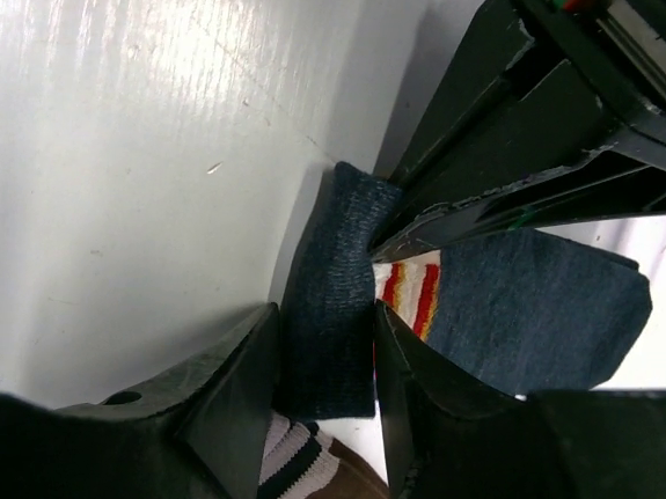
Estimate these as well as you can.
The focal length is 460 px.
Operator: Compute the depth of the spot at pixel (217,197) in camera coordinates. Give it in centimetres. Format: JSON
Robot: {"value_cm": 13.4}
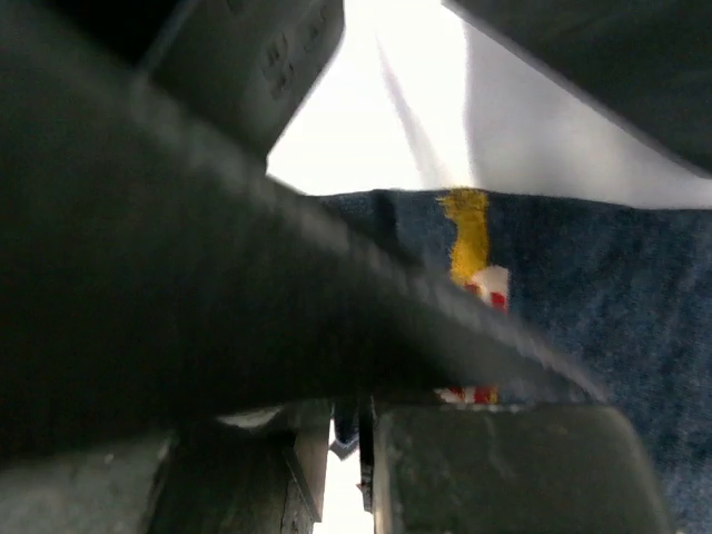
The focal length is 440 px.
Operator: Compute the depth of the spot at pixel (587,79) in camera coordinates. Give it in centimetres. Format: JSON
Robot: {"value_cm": 8.5}
